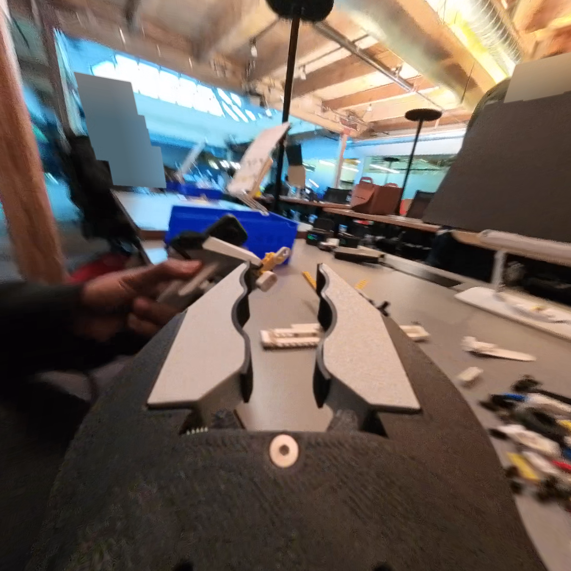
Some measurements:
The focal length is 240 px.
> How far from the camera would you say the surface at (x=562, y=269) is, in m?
1.54 meters
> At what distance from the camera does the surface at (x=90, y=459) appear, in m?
0.05 meters
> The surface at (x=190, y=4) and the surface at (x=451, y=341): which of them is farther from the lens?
the surface at (x=190, y=4)
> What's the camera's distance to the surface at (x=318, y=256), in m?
0.72 meters
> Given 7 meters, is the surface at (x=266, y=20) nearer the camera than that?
yes
